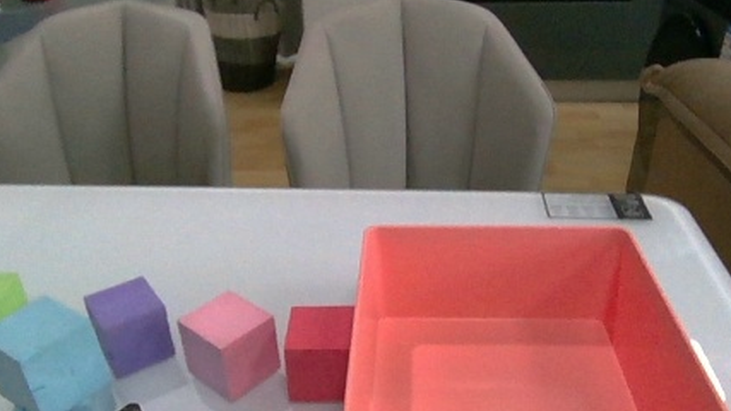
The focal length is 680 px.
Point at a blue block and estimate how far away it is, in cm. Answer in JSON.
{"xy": [43, 355], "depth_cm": 48.5}
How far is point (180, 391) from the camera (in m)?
0.607
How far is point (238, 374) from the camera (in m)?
0.584
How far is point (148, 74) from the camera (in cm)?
117.0
